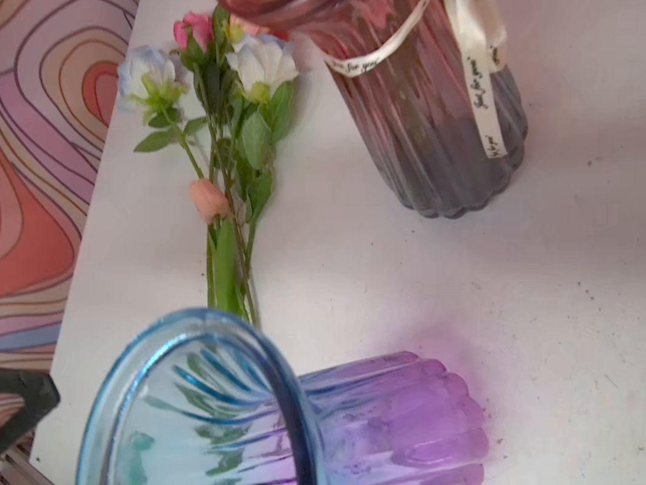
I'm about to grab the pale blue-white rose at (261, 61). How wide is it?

A grasp on the pale blue-white rose at (261, 61) requires a jaw opening of about 5.6 cm.

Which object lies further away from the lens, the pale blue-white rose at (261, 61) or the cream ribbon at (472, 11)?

Of the pale blue-white rose at (261, 61) and the cream ribbon at (472, 11), the camera is farther from the pale blue-white rose.

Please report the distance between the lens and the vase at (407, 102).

From the lens, the vase at (407, 102) is about 20.3 cm away.

